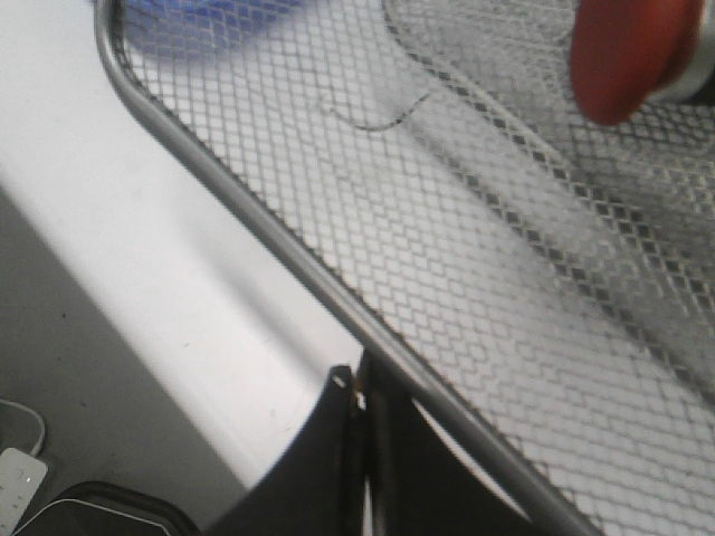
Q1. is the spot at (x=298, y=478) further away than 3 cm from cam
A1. Yes.

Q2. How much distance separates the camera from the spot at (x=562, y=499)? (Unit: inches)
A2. 4.3

